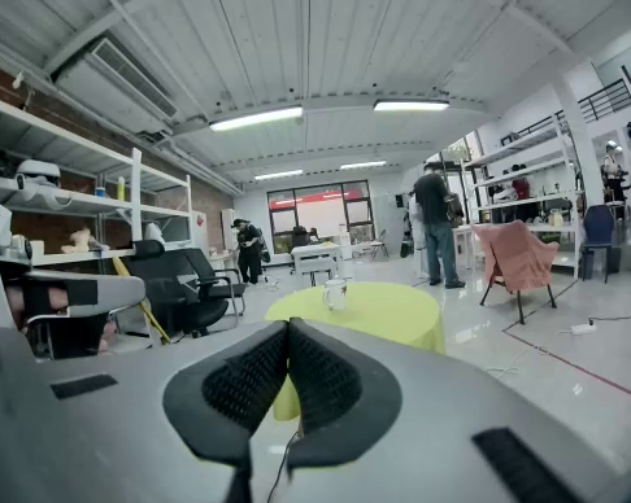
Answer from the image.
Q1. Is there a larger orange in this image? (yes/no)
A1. no

Q2. Depth to the spot at pixel column 447, row 83, please. Use feet.
A2. approximately 7 feet

Q3. Give the pixel coordinates of the cup.
A3. column 334, row 293

Q4. I'd like to know which is nearer the camera: the table at column 387, row 311 or the spot at pixel column 365, row 276.
A4. the table at column 387, row 311

